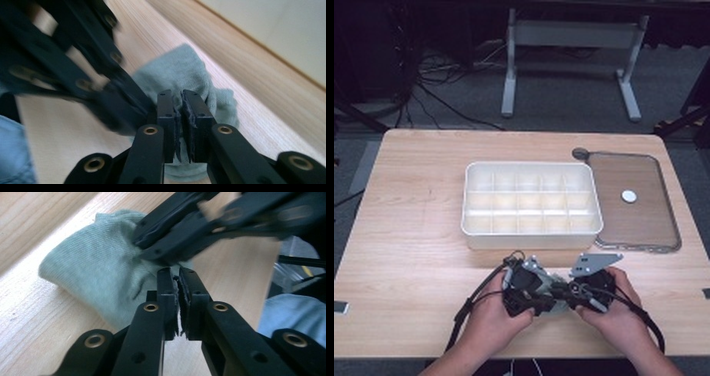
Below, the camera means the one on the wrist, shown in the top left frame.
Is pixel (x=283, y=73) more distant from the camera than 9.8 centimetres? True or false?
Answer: True.
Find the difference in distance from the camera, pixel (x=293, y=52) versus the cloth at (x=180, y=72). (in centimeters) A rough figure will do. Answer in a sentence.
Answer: The gap is 3 centimetres.
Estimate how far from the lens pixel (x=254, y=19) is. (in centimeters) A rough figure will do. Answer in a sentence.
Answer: The camera is 14 centimetres from pixel (x=254, y=19).
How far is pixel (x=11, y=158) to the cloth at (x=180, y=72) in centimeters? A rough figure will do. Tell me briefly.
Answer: Approximately 25 centimetres.
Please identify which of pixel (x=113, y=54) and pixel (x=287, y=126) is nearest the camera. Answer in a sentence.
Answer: That would be pixel (x=113, y=54).
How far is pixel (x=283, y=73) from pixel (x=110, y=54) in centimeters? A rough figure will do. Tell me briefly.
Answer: Roughly 14 centimetres.
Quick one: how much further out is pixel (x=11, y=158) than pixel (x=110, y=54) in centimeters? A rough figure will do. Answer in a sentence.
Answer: Pixel (x=11, y=158) is farther by 11 centimetres.
